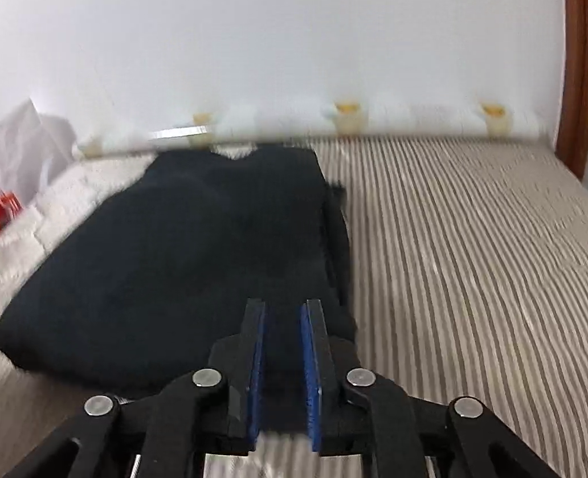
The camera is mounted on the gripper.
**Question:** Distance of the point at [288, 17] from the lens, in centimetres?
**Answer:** 48.3 cm.

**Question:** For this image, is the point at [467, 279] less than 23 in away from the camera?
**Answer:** Yes.

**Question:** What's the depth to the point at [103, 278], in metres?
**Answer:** 0.236 m.

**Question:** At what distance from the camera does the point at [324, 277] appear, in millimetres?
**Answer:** 229 mm.

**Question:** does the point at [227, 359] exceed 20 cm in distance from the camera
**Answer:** No.

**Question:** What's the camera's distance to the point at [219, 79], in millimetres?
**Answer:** 559 mm.

